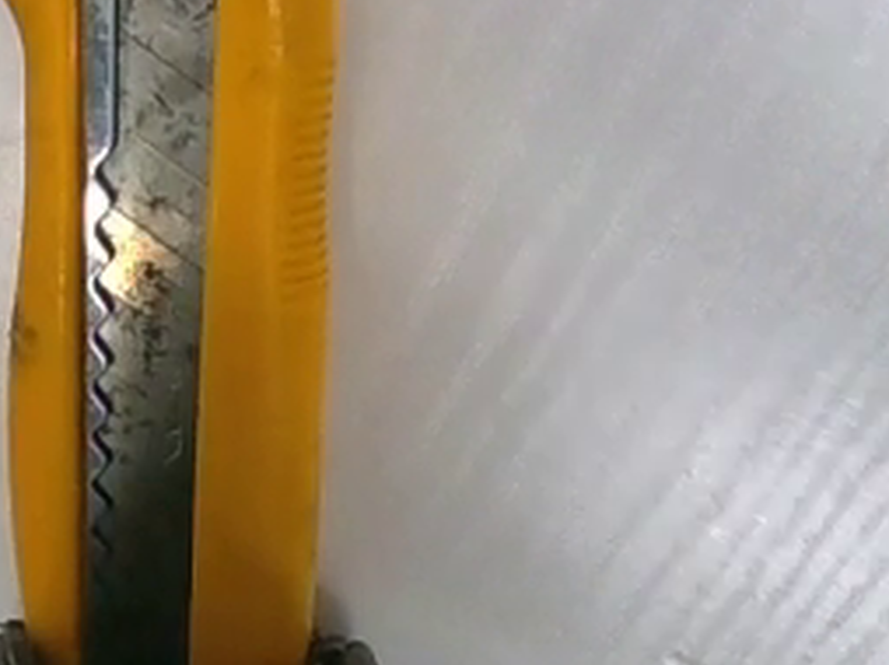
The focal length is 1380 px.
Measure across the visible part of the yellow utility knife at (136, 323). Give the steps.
Actual span ≈ 2.7 cm
Edges: (15, 323), (323, 323)
Span in the image = 323 − 15 = 308 px
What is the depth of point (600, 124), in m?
0.12
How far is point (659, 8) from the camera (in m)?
0.12
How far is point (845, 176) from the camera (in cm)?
12.3
